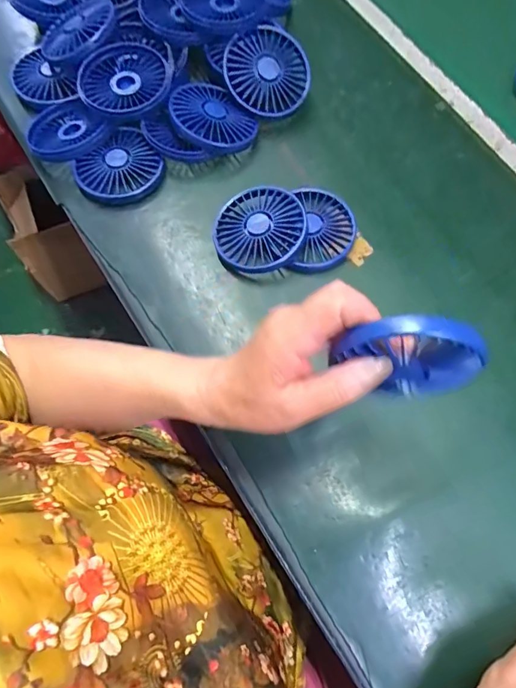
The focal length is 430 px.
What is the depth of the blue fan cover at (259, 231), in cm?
40.4
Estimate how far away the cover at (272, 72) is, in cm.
44.8
